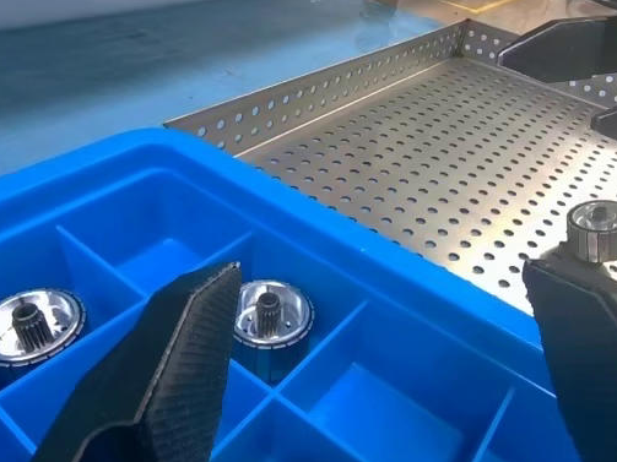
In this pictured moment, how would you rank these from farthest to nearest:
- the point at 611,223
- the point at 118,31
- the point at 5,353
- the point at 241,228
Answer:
the point at 118,31 → the point at 611,223 → the point at 241,228 → the point at 5,353

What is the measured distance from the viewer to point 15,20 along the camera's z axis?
448mm

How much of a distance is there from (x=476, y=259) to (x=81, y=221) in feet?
0.65

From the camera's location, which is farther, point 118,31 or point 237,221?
point 118,31

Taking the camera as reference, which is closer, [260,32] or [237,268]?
[237,268]

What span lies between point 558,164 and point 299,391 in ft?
0.99

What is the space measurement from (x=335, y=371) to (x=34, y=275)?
120 mm

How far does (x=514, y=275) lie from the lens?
25.7cm

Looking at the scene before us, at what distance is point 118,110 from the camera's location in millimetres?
369

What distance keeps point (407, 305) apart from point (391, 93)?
1.040ft

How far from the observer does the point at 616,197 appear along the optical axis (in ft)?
1.09

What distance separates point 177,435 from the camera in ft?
0.22

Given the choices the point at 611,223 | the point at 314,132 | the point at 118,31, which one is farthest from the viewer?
the point at 118,31

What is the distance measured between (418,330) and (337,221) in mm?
49

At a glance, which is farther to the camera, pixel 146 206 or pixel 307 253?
pixel 146 206

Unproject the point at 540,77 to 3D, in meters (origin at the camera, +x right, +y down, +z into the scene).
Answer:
(0.113, -0.075, 0.229)

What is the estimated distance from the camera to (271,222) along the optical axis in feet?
0.62

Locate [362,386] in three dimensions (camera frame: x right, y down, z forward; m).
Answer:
(0.020, 0.059, 0.179)

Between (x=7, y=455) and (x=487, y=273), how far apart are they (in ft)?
0.73

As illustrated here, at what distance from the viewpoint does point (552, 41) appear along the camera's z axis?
218 mm

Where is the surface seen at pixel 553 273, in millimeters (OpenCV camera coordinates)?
(46, 8, 89)

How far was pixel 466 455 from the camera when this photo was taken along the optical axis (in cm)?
16.0

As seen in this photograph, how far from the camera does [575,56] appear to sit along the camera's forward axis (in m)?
0.22
